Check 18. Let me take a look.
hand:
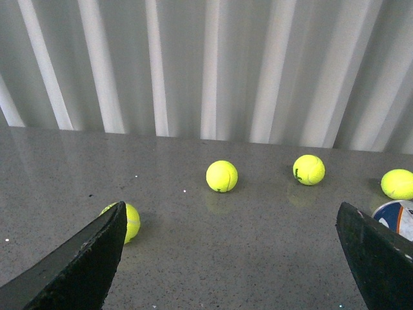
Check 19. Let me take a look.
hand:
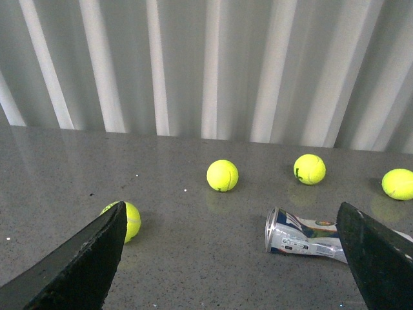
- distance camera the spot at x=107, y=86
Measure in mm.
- The camera is 702 millimetres from the spot at x=107, y=86.
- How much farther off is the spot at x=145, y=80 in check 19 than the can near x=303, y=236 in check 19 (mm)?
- The gap is 310 millimetres.
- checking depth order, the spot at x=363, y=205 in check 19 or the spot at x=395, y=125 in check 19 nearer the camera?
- The spot at x=363, y=205 in check 19.
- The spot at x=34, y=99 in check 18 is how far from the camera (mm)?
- It's roughly 766 millimetres from the lens.
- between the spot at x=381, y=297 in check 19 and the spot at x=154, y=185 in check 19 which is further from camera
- The spot at x=154, y=185 in check 19.
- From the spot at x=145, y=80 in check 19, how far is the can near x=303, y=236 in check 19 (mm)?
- Best guess: 551 millimetres.
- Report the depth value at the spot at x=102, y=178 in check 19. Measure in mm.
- 582 millimetres, roughly.
